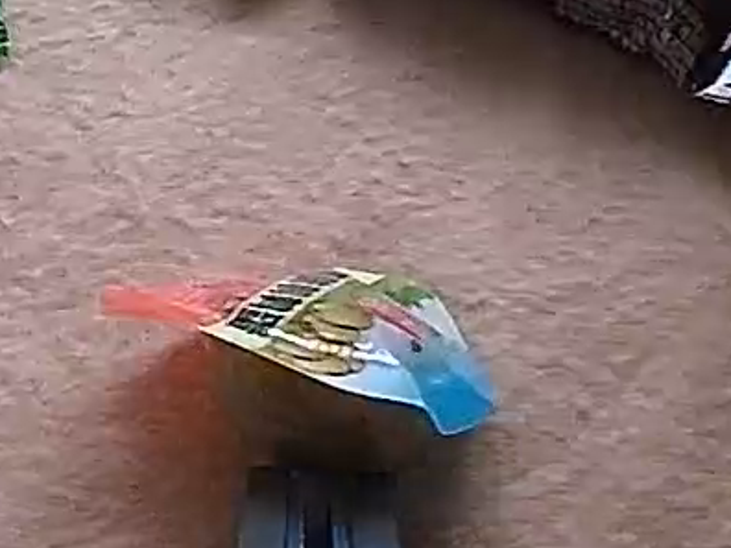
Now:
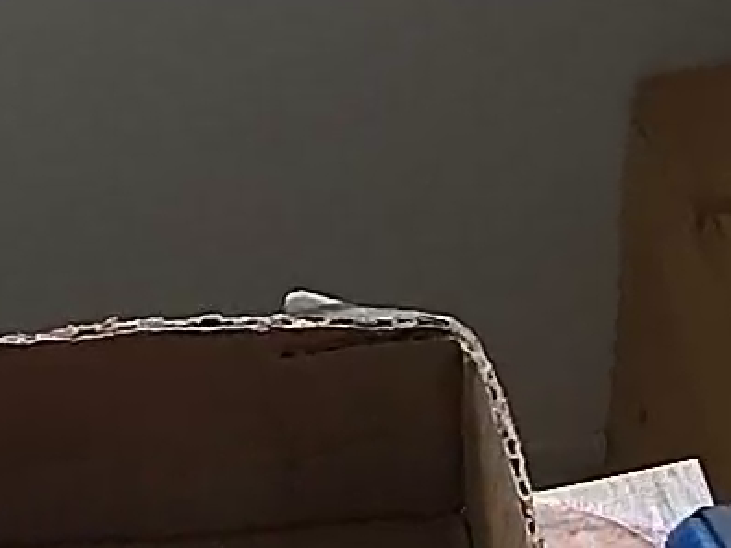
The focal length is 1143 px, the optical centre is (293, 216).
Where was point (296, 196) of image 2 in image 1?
out of view
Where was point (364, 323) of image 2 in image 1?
out of view
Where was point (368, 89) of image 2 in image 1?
out of view
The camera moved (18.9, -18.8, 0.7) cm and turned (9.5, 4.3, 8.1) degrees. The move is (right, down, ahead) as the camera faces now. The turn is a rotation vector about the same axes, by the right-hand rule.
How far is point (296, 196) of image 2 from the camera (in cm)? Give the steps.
Same point in image 1: out of view, so can't triangulate
Depth ≈ 75.6 cm
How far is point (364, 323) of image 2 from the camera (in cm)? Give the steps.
Same point in image 1: out of view, so can't triangulate
Depth ≈ 20.2 cm
